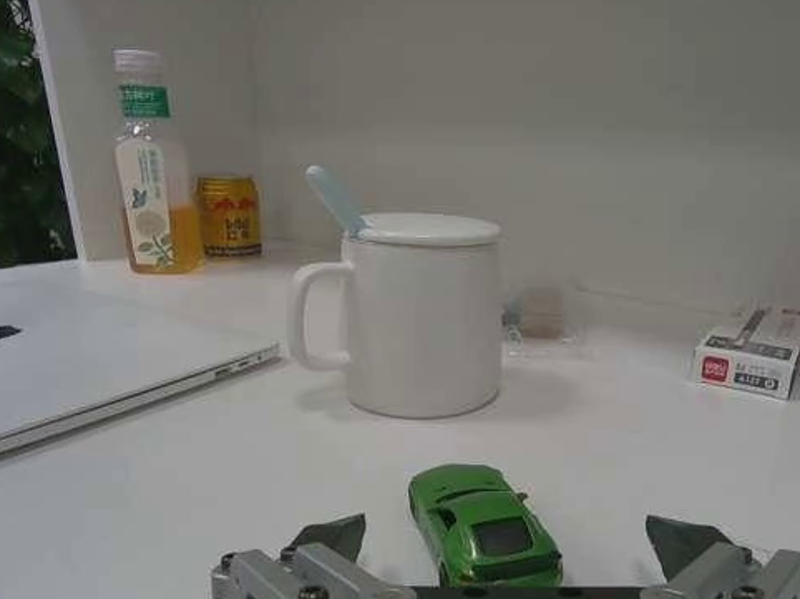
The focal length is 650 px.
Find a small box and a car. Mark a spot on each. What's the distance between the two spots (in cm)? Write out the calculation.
Small box: pixel (752, 349), depth: about 39.8 cm
Car: pixel (483, 516), depth: about 20.9 cm
Gap in the image plane: about 17.9 cm
Depth gap = 39.8 - 20.9 = 18.9 cm
Distance = sqrt(gap in the image plane^2 + depth gap^2) = sqrt(17.9^2 + 18.9^2) = 26.0 cm
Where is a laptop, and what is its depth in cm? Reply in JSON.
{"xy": [87, 369], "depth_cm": 36.0}
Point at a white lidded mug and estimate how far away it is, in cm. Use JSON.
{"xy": [409, 319], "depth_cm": 32.5}
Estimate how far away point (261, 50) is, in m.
0.785
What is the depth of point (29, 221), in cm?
218.8
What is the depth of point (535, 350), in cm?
43.4
